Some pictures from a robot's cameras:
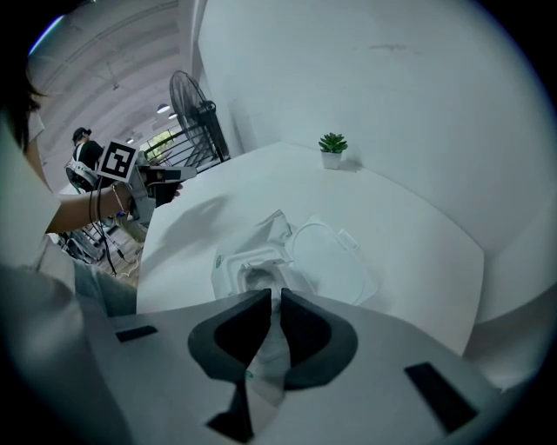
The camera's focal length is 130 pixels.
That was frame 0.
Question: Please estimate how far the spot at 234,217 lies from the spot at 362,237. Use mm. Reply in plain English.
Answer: The distance is about 226 mm.

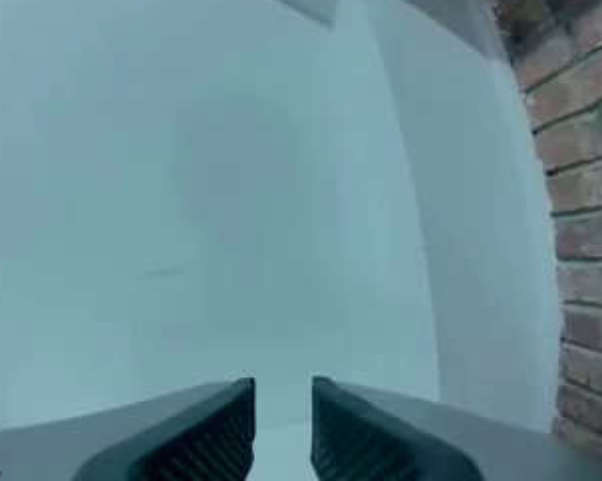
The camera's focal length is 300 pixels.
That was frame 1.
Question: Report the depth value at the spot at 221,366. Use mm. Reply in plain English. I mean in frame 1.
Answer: Around 469 mm.

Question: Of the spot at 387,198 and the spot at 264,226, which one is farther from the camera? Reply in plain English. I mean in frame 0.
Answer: The spot at 387,198 is farther.

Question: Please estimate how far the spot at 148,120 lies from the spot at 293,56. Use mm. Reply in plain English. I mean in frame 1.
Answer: It's about 285 mm.

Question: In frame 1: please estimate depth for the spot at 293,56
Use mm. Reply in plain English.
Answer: Approximately 494 mm.

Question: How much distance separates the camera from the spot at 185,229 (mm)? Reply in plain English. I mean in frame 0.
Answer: It's roughly 253 mm from the lens.

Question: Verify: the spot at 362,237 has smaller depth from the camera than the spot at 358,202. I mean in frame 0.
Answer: yes

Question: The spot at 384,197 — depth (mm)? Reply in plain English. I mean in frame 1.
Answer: The spot at 384,197 sits about 435 mm away.

